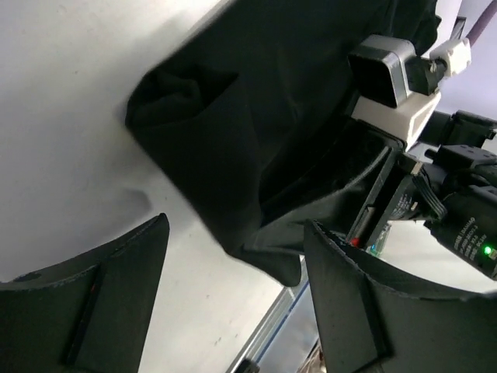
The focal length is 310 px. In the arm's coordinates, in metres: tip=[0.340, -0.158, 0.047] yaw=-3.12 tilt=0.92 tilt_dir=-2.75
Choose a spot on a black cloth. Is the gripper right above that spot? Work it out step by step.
Black cloth: at (221, 116)
Going straight down, the gripper lands at: (201, 205)
Offset right in the picture ≈ 0.010 m
Offset up in the picture ≈ 0.049 m
Picture right, in the arm's axes = (cos(yaw), sin(yaw)) = (cos(-3.12), sin(-3.12)) = (-1.000, -0.022)
Picture up, in the arm's axes = (-sin(yaw), cos(yaw)) = (0.022, -1.000)
Move = offset right × picture right + offset up × picture up = 0.010 × (-1.000, -0.022) + 0.049 × (0.022, -1.000) = (-0.009, -0.049) m
New position = tip + move = (0.340, -0.158) + (-0.009, -0.049) = (0.331, -0.207) m
Distance to move = √((-0.009)² + (-0.049)²) = 0.050 m
Lined up (within 0.02 m)? 0.050 ≥ 0.02, so no
